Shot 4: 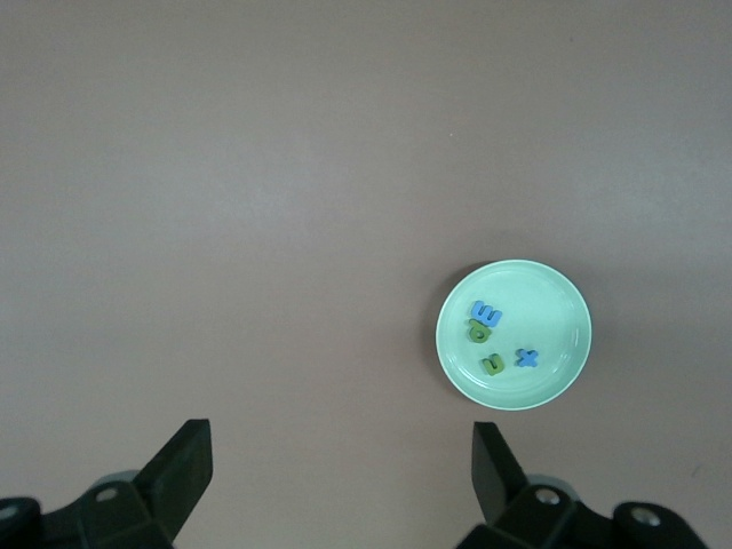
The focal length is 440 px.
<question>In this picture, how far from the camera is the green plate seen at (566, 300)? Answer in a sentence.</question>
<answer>I'd say 57.5 centimeters.</answer>
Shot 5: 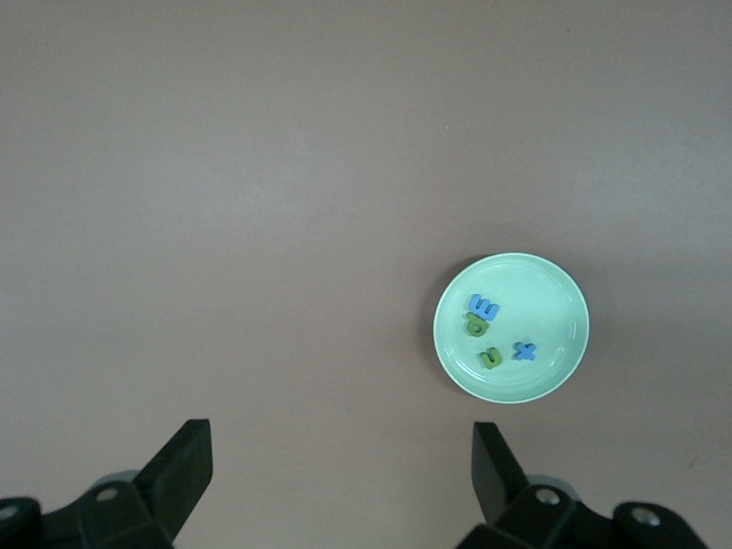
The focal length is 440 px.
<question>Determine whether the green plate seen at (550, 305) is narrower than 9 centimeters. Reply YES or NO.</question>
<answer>NO</answer>
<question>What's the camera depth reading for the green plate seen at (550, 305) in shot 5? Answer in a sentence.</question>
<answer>It's 58.5 centimeters away.</answer>
